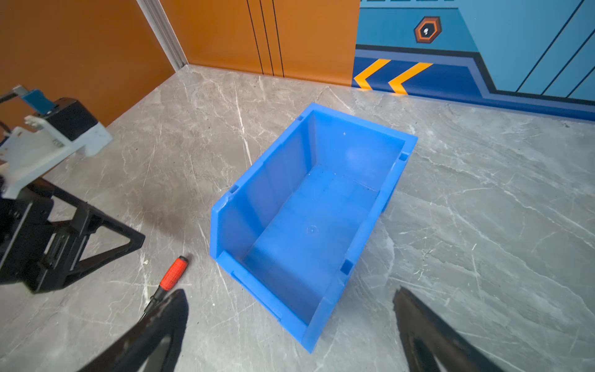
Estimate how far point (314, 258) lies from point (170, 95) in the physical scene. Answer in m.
approximately 0.607 m
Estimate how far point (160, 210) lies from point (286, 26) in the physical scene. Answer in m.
approximately 0.491 m
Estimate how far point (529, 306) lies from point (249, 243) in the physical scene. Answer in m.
approximately 0.340 m
